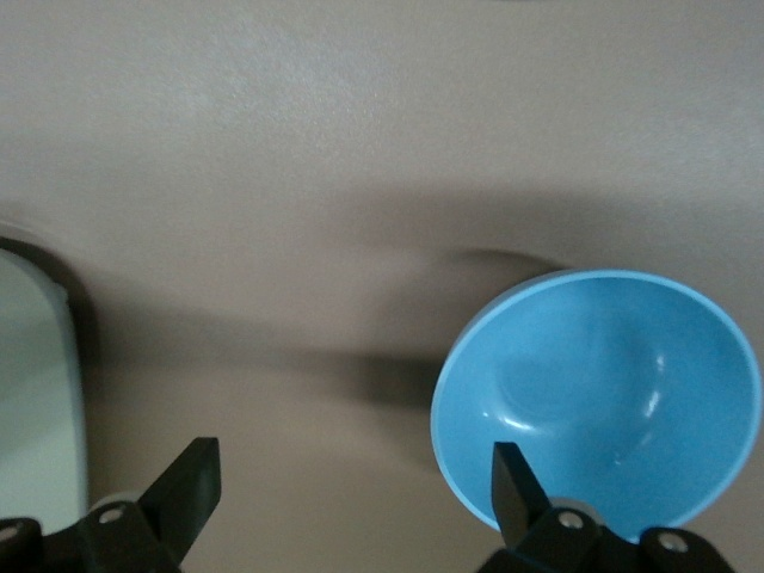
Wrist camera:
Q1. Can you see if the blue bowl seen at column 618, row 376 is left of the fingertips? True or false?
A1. False

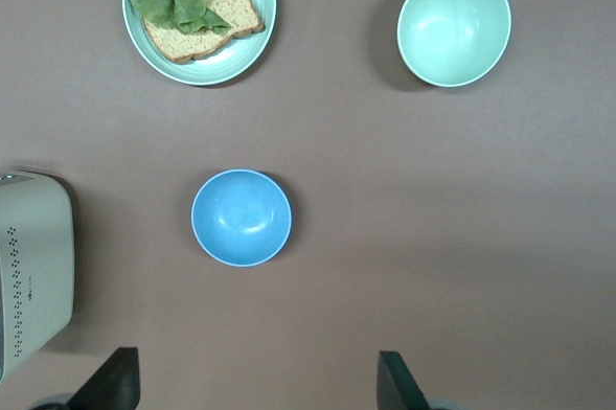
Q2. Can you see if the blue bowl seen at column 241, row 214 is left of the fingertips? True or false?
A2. True

